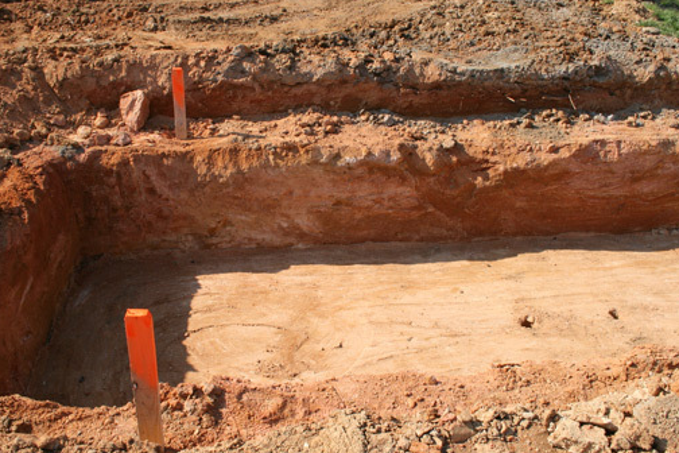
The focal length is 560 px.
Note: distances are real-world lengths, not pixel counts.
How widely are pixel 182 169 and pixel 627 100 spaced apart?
5750 millimetres

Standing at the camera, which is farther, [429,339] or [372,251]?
[372,251]

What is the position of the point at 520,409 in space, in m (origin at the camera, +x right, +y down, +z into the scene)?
(1.33, 1.34, 4.16)

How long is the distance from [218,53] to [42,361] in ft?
12.9

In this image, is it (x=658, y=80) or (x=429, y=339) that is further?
(x=658, y=80)

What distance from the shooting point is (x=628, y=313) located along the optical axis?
6140 millimetres

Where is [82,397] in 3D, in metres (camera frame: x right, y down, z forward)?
(-2.37, 1.57, 5.15)

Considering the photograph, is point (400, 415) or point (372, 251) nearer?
point (400, 415)

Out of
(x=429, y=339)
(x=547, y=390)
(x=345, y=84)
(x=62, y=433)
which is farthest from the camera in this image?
(x=345, y=84)

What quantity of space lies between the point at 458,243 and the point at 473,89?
193cm

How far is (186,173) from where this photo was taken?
20.6ft

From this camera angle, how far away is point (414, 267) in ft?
22.1

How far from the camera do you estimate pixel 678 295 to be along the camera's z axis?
644 cm

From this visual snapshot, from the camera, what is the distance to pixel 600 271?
673 centimetres

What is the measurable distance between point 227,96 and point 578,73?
442cm

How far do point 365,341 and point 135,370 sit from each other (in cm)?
280

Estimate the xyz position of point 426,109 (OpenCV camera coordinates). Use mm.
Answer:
(1096, -1473, 7101)

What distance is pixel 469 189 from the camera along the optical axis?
674cm

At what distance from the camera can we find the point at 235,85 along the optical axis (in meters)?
6.66

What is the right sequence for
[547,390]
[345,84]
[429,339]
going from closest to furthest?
1. [547,390]
2. [429,339]
3. [345,84]

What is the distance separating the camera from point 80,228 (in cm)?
640

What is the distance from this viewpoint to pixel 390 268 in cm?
671

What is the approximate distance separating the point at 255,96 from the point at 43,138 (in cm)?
243
